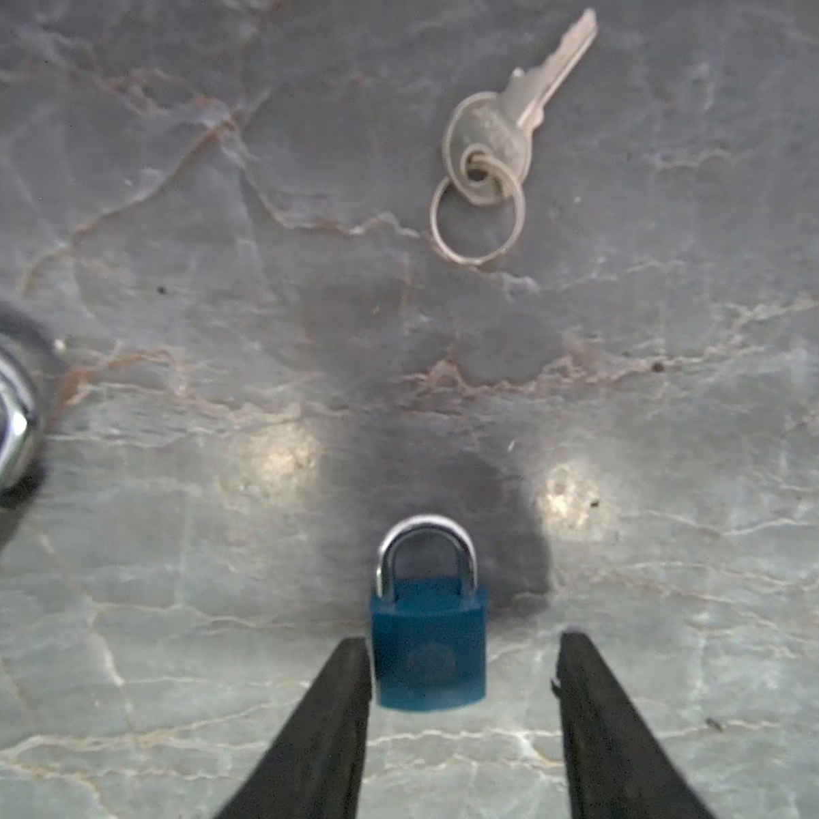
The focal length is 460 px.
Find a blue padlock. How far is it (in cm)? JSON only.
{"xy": [430, 612], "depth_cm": 9.4}
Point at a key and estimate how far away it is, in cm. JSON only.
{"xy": [495, 123], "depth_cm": 7.7}
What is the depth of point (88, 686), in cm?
10.5
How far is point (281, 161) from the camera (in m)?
0.077
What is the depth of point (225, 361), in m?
0.086
